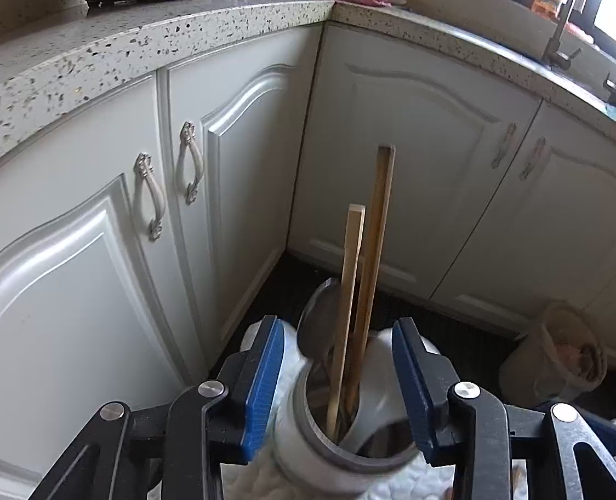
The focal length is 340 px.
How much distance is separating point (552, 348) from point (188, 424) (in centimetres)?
86.5

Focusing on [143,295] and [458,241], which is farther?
[458,241]

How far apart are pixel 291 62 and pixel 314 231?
51.6cm

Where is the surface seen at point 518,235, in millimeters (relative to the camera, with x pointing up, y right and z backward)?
(35, 504, -703)

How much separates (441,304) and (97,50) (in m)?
1.003

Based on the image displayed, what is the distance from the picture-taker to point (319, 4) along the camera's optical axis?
453 millimetres

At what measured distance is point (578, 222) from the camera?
60.7cm

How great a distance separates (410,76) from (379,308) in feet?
2.156

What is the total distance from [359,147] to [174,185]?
1.566 feet

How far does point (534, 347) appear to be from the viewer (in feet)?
2.339

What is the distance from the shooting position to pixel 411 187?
2.435 ft

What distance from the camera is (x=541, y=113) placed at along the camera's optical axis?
19.95 inches

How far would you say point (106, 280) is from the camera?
0.297 m

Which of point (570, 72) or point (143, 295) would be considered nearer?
point (143, 295)

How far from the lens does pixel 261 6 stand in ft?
1.036

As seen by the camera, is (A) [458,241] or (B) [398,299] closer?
(A) [458,241]

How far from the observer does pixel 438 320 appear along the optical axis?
975 mm

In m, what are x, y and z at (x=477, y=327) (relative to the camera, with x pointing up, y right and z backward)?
(-0.250, 0.535, -0.960)

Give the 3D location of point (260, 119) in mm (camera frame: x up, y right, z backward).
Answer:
(208, -79, -509)

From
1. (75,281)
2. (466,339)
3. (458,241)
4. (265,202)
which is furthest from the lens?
(466,339)

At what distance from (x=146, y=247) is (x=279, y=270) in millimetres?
659

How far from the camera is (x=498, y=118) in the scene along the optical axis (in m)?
0.555

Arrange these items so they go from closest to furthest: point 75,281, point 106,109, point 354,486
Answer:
point 354,486, point 106,109, point 75,281
